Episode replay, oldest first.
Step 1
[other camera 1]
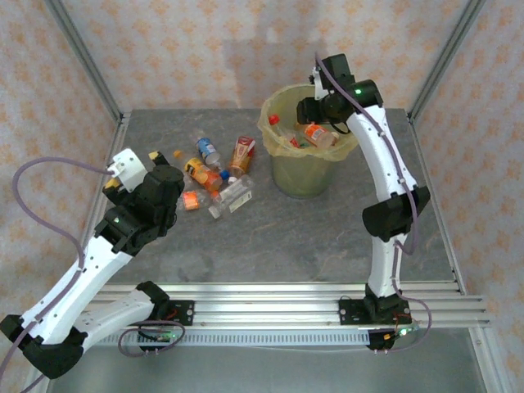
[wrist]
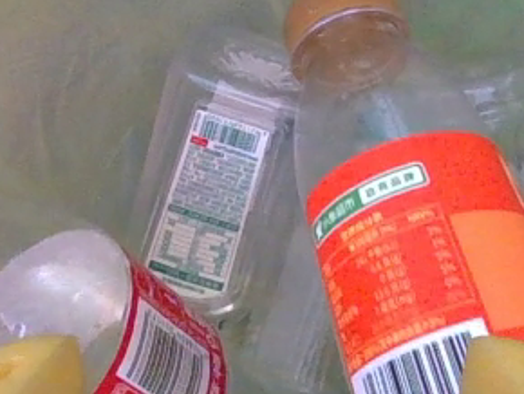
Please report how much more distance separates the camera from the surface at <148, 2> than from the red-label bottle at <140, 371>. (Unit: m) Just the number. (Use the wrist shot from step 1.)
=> 0.044
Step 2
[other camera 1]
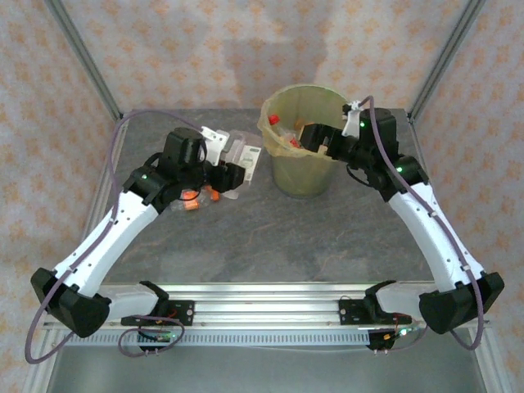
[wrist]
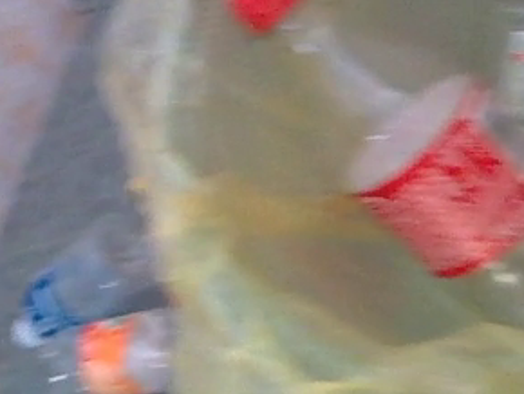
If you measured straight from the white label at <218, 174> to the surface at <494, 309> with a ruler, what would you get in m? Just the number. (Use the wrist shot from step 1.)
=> 0.117
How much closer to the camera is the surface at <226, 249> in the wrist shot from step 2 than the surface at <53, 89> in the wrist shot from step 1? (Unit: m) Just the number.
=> 0.036
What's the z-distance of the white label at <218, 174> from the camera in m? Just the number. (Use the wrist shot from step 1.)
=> 0.246
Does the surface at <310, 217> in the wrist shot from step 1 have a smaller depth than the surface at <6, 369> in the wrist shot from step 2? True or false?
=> true
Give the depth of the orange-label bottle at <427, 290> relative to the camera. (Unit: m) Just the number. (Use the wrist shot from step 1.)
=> 0.159
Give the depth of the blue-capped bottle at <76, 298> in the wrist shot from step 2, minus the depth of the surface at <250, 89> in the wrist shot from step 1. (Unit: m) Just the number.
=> 0.334
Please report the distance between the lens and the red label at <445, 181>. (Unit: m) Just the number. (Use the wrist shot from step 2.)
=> 0.237
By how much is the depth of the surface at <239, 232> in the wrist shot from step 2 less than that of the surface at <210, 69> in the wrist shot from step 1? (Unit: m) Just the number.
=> 0.042
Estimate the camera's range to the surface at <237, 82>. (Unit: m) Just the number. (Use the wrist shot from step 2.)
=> 0.243
